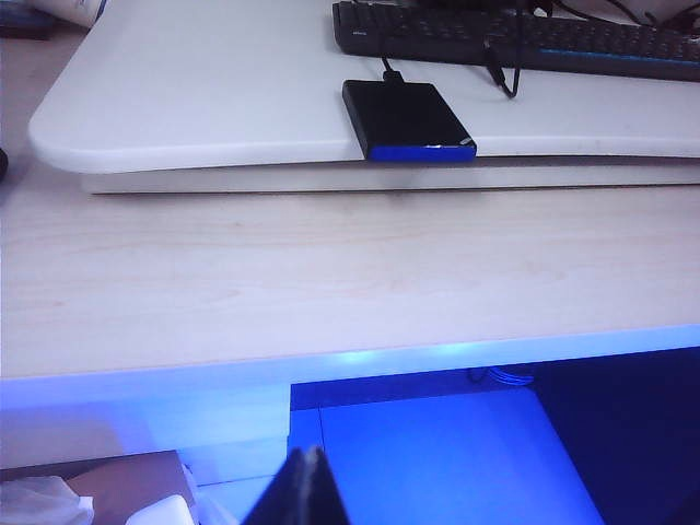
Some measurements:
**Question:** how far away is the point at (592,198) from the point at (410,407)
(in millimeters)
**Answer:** Close to 783 millimeters.

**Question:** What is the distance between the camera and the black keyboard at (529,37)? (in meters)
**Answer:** Looks like 0.543 meters.

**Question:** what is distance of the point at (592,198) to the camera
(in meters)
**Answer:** The camera is 0.450 meters from the point at (592,198).

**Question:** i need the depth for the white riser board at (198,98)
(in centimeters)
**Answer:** 38.8 centimeters from the camera.

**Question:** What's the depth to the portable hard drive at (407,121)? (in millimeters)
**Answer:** Its depth is about 369 millimeters.

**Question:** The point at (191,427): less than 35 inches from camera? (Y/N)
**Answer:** Y

